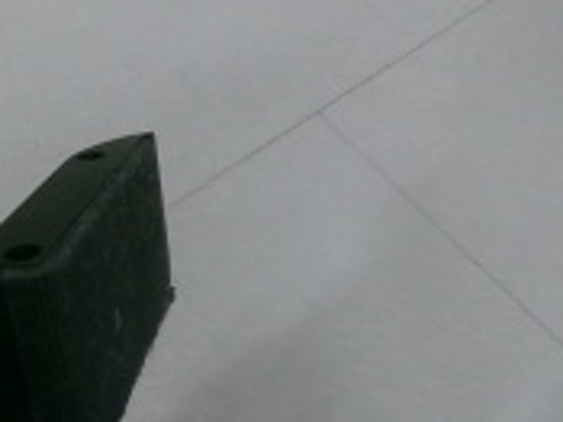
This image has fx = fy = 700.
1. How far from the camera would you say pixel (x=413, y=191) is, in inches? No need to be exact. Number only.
6
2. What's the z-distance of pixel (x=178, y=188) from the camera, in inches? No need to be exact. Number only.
6
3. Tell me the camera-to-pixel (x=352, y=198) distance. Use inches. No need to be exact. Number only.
6
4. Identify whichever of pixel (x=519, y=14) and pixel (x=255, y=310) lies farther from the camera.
pixel (x=519, y=14)
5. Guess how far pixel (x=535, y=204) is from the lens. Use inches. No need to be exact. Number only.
6
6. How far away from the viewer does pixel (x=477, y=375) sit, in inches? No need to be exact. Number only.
6
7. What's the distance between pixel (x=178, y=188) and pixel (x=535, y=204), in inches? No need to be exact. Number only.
3
